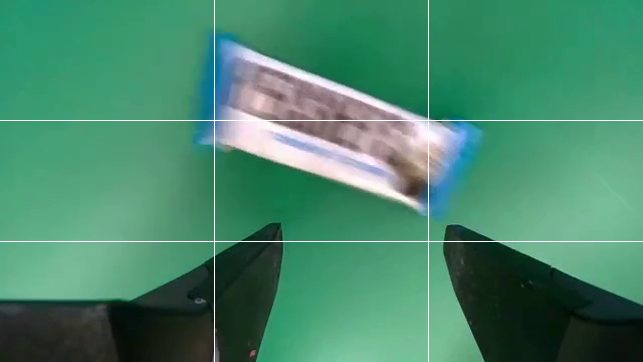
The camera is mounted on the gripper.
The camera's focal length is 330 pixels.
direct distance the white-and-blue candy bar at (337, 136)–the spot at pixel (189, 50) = 0.049 m
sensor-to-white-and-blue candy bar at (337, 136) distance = 0.099 m
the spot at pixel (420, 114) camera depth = 0.103 m
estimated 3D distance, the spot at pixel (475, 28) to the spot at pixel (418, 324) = 0.113 m
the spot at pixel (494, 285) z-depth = 0.076 m
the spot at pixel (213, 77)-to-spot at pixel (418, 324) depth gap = 0.042 m
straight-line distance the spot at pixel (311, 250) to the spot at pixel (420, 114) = 0.061 m
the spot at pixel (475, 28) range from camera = 0.094 m
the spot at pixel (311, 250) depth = 0.120 m
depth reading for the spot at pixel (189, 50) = 0.093 m
